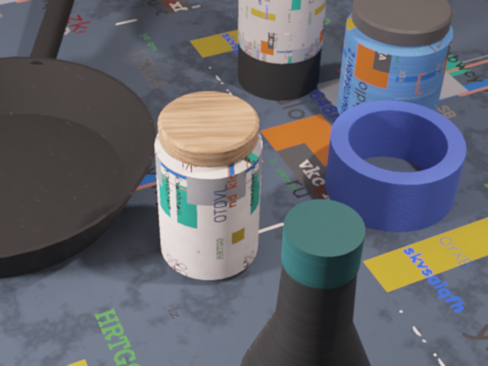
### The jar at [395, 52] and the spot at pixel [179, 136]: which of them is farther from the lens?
the jar at [395, 52]

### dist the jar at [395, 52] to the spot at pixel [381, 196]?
approx. 12.1 centimeters

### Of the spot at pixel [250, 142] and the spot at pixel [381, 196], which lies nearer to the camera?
the spot at pixel [250, 142]

